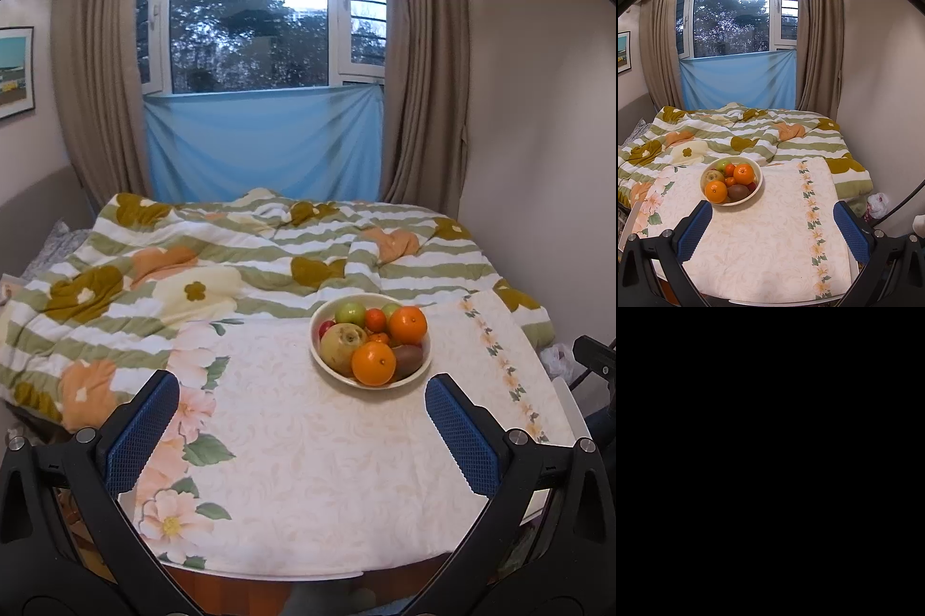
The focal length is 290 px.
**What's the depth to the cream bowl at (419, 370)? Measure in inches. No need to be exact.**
15 in.

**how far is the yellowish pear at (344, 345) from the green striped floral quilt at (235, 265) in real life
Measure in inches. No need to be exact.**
Approximately 24 in.

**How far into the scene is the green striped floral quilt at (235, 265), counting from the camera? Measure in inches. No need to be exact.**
I'd say 35 in.

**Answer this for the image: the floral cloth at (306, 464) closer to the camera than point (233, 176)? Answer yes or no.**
Yes.

